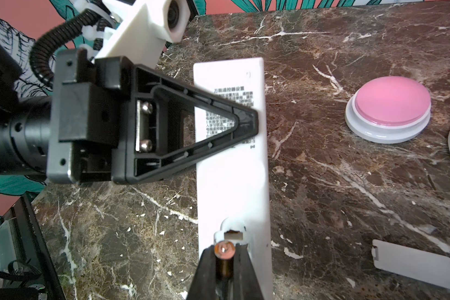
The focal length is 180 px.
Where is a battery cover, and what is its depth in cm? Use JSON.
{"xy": [414, 262], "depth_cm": 17.2}
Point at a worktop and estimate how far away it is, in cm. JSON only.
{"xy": [359, 53], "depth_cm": 31.5}
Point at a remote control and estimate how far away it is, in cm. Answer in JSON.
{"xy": [231, 181], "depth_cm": 11.9}
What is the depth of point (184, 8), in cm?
14.9
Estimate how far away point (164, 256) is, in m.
0.27
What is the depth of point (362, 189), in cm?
22.0
